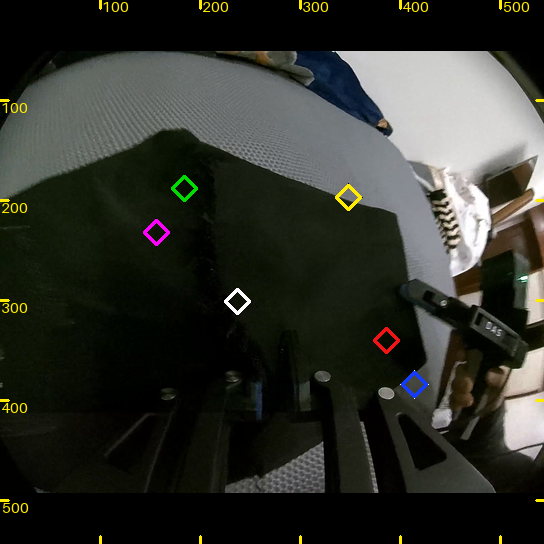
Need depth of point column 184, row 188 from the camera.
4.8 inches
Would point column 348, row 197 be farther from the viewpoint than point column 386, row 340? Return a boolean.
true
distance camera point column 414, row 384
8.8 inches
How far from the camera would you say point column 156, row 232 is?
4.2 inches
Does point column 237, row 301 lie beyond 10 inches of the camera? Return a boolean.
false
